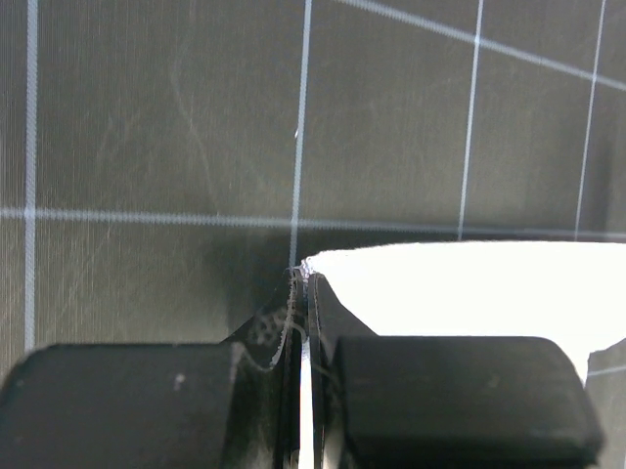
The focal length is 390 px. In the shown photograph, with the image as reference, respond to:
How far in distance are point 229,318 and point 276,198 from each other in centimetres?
5.8

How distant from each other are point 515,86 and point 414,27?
0.080 metres

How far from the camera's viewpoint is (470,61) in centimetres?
21.6

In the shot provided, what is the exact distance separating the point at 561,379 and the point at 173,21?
6.84 inches

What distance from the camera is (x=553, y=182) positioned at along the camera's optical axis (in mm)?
254

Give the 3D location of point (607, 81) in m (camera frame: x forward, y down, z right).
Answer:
(0.268, -0.109, 0.207)

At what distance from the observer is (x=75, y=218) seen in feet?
0.477

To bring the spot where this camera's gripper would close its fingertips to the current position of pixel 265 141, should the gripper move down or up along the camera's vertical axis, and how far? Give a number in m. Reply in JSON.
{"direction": "up", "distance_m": 0.061}

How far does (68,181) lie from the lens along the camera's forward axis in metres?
0.143

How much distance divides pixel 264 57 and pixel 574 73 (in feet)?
0.704

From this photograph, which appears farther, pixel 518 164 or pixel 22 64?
pixel 518 164

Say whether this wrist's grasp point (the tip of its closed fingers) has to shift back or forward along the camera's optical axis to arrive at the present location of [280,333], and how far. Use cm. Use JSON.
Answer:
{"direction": "back", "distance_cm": 6.2}

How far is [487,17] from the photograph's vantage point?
8.60 inches

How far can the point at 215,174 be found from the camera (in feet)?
0.542

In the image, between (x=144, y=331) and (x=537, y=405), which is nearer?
(x=537, y=405)

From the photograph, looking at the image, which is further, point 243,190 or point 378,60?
point 378,60

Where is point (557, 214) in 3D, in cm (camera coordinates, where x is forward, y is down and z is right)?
(25.9, -1.5, 16.5)

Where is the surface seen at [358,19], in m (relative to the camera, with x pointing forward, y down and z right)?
(0.186, -0.106, 0.022)

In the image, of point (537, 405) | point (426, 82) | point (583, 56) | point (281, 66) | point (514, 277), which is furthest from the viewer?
point (583, 56)

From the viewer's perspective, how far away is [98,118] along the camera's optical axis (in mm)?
145

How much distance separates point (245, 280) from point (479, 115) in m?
0.164

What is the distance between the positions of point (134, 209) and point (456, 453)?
15.2 centimetres

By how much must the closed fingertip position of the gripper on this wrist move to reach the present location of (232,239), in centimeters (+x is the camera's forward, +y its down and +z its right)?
(2.2, -1.7, -3.3)

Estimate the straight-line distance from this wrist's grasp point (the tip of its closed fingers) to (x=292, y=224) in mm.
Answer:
41

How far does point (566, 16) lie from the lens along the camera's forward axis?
0.802ft

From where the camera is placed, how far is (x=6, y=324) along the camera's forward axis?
14.0 cm

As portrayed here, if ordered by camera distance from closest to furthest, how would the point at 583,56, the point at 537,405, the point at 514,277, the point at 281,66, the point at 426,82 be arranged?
the point at 537,405
the point at 281,66
the point at 426,82
the point at 514,277
the point at 583,56
